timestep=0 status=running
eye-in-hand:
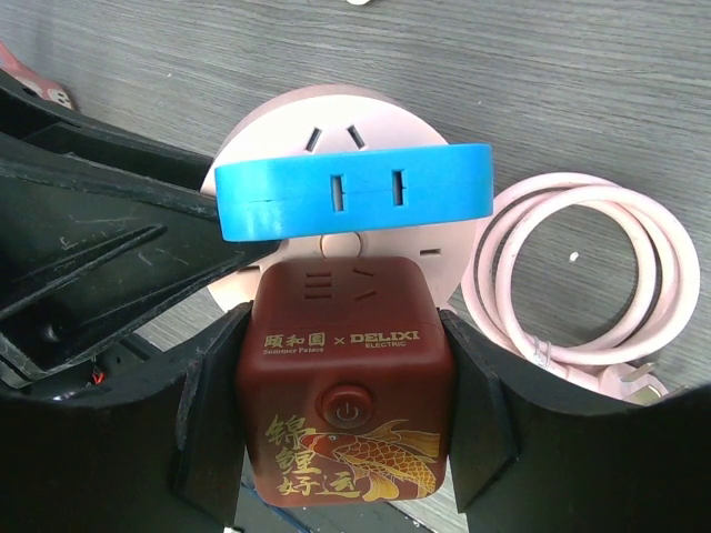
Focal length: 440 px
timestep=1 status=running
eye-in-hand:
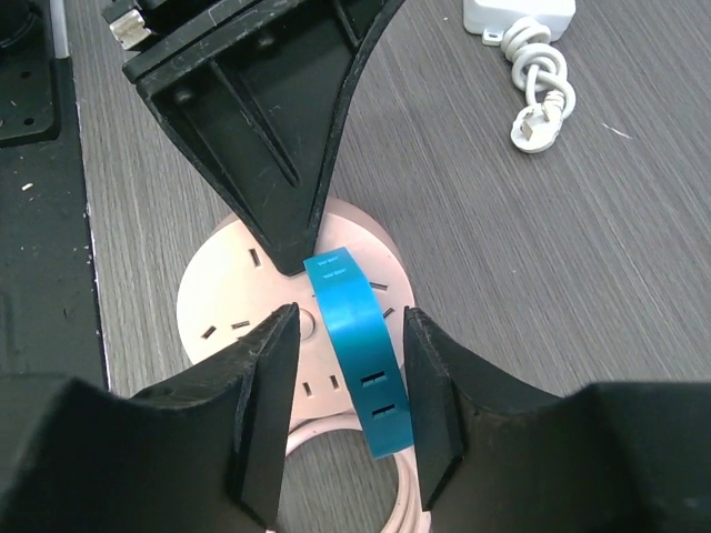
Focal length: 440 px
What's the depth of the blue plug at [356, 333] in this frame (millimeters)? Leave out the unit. 125
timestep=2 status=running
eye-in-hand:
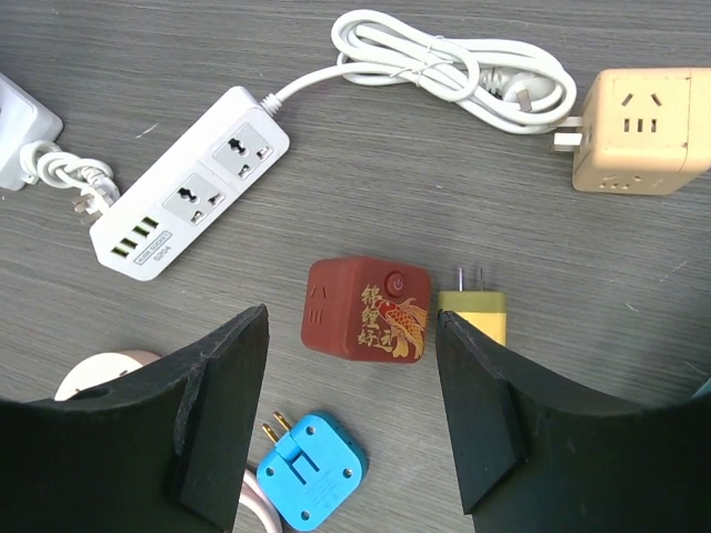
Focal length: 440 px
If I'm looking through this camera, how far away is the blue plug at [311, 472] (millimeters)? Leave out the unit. 283
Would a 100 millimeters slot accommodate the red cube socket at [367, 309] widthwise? yep
